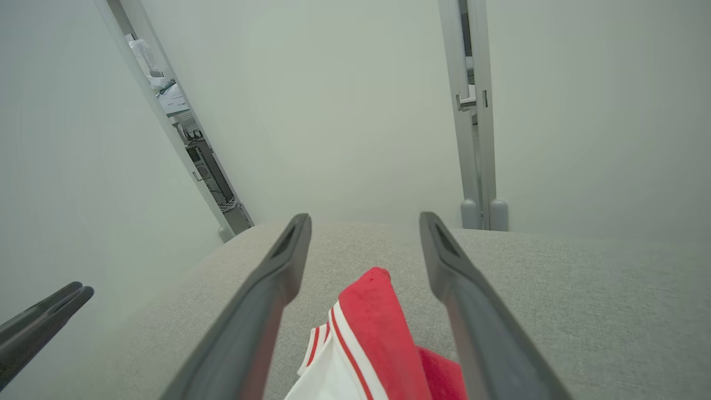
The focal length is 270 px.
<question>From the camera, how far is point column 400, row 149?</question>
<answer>It's roughly 73.0 cm from the lens.</answer>
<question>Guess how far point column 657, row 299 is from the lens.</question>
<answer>Roughly 22.9 cm.</answer>
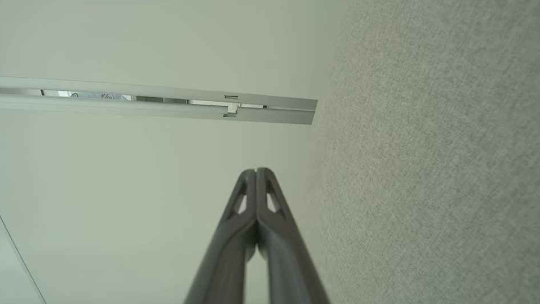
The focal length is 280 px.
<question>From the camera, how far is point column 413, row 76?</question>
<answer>It's roughly 20.9 cm from the lens.</answer>
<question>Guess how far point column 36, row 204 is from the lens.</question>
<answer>Roughly 86.3 cm.</answer>
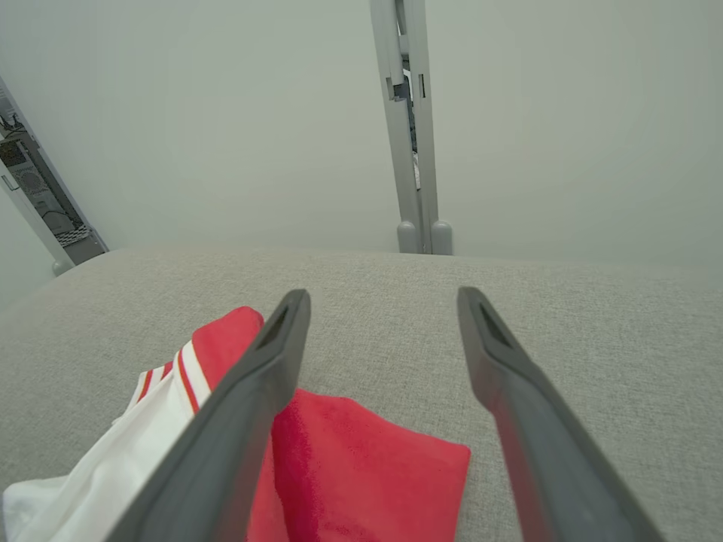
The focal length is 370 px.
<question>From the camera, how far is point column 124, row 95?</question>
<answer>It's roughly 80.6 cm from the lens.</answer>
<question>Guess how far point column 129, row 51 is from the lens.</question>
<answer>Roughly 74.0 cm.</answer>
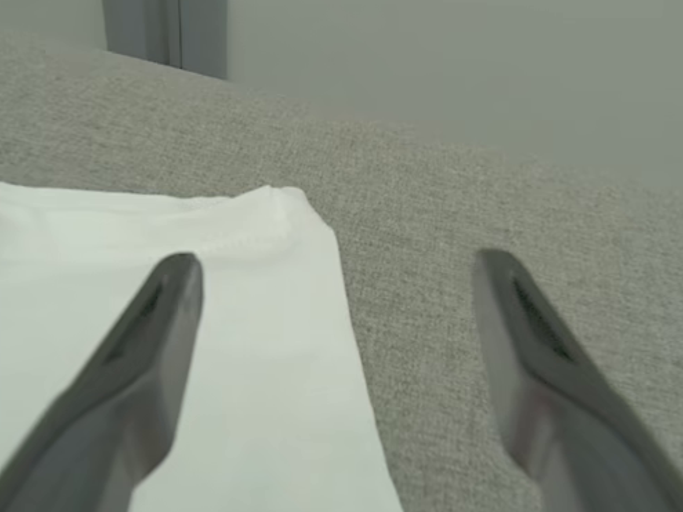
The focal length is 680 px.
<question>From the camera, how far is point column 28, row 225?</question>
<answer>It's roughly 17.5 cm from the lens.</answer>
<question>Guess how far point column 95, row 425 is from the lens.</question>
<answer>Roughly 7.7 cm.</answer>
